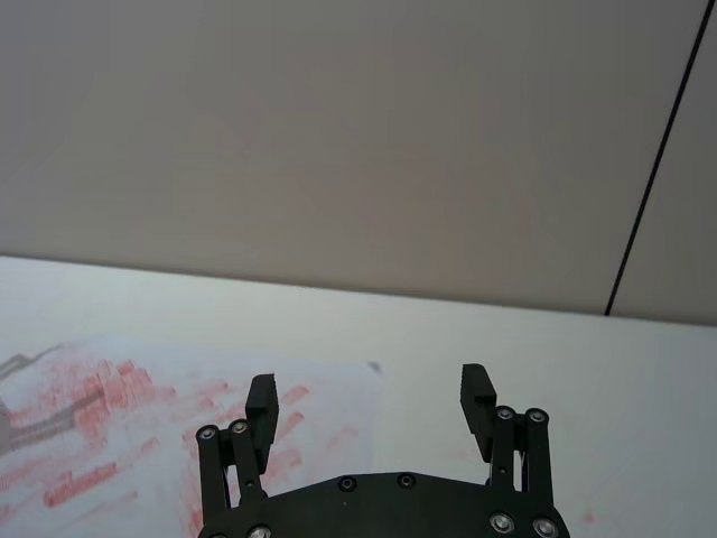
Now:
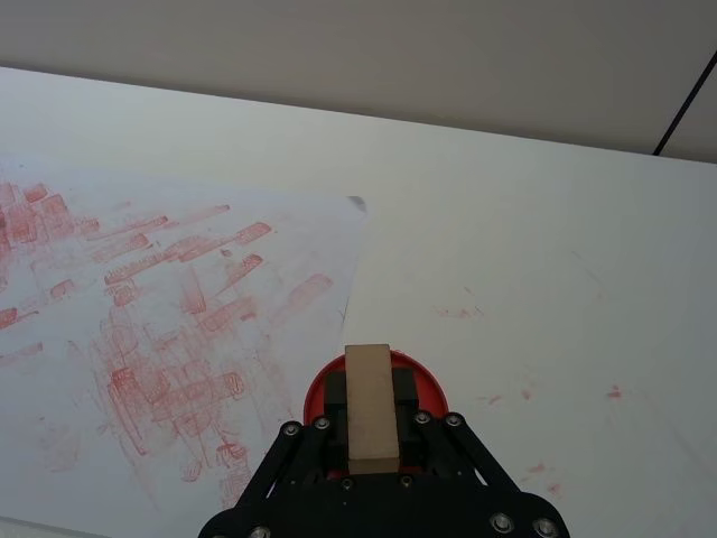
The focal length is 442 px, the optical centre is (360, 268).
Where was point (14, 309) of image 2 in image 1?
[113, 463]
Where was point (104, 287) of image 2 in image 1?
[182, 443]
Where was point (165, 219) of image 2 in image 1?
[225, 385]
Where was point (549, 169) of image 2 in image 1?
[521, 332]
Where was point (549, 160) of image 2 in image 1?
[521, 325]
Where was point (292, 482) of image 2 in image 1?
on the gripper
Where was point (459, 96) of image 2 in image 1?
[446, 278]
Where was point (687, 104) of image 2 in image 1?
[619, 278]
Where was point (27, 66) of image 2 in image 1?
[113, 265]
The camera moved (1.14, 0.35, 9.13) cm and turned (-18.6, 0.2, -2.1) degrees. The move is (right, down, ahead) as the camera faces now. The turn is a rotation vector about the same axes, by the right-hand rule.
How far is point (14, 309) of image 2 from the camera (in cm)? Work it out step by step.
Match in image 1: (113, 463)
Lens distortion: small
Corrected for the turn = (113, 463) rotated by (18.6, -0.2, 2.1) degrees = (127, 300)
Disparity in x = 127 - 14 = 113 px
Pixels from centre = 127 - 360 = -233 px
Depth = (focal length * move right - pixels from centre * move ahead) / disparity = (442 * 1.14 - (-233) * 9.13) / 113 = (503.88 - (-2127.29)) / 113 = 2631.17 / 113 = 23.3 cm
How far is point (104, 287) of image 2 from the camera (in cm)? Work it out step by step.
Match in image 1: (182, 443)
Lens distortion: small
Corrected for the turn = (182, 443) rotated by (18.6, -0.2, 2.1) degrees = (189, 285)
Disparity in x = 189 - 104 = 85 px
Pixels from centre = 189 - 360 = -171 px
Depth = (focal length * move right - pixels from centre * move ahead) / disparity = (442 * 1.14 - (-171) * 9.13) / 85 = (503.88 - (-1561.23)) / 85 = 2065.11 / 85 = 24.3 cm
